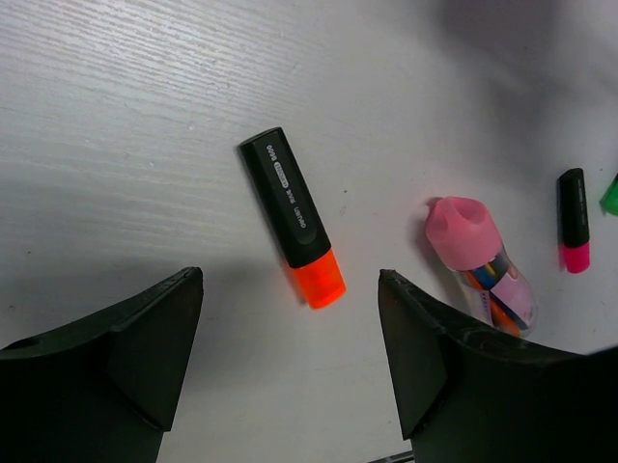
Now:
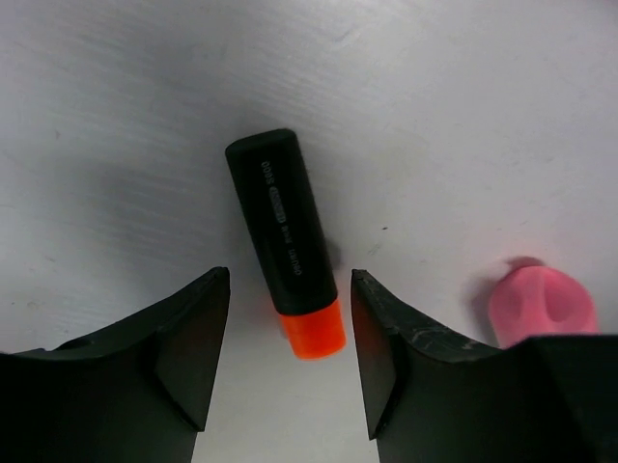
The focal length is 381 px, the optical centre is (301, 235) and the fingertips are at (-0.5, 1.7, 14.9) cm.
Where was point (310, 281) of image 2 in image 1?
[312, 233]
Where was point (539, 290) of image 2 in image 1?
[454, 210]
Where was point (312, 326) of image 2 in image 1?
[319, 273]
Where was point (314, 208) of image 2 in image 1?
[303, 179]
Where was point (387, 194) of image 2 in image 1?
[340, 165]
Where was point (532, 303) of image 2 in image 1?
[452, 216]
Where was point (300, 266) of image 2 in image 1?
[304, 220]
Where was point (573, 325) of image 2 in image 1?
[486, 225]
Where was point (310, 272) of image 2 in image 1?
[311, 225]
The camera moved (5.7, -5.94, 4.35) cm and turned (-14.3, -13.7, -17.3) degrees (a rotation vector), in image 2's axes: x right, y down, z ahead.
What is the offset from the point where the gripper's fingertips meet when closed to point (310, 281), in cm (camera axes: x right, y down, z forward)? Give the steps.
Match in image 1: (312, 233)
Lens distortion: small
Corrected for the turn = (312, 233) rotated by (14.3, 13.7, 17.3) degrees = (422, 153)
Shift in y = 153 − 281 = -128 px
Pixels from centre = 153 − 235 = -82 px
Depth = (focal length × move down − pixels from centre × move ahead) / shift = (381 × (-5.94) − (-82) × 4.35) / (-128) = (-2263.14 − (-356.7)) / (-128) = -1906.44 / (-128) = 14.9 cm
Right of the camera = (x − centre x) × depth / focal length = (310 − 301) × 14.9 / 381 = 0.4 cm
Down from the camera = (y − centre y) × depth / focal length = (281 − 235) × 14.9 / 381 = 1.8 cm
Offset = (right, down, depth) − fingertips = (0.4, 1.8, 14.9) − (-0.5, 1.7, 14.9) = (0.9, 0.1, 0.0) cm
Would the fingertips close on that exact spot? yes
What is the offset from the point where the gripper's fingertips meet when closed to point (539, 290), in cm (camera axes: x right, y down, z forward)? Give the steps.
Match in image 1: (454, 210)
Lens distortion: small
Corrected for the turn = (454, 210) rotated by (14.3, 13.7, 17.3) degrees = (597, 173)
Shift in y = 173 − 290 = -117 px
Pixels from centre = 173 − 235 = -62 px
Depth = (focal length × move down − pixels from centre × move ahead) / shift = (381 × (-5.94) − (-62) × 4.35) / (-117) = (-2263.14 − (-269.7)) / (-117) = -1993.44 / (-117) = 17.0 cm
Right of the camera ≈ 10.8 cm
Down from the camera ≈ 2.5 cm
Offset = (right, down, depth) − fingertips = (10.8, 2.5, 17.0) − (-0.5, 1.7, 14.9) = (11.3, 0.8, 2.1) cm
Would the fingertips close on that exact spot? no
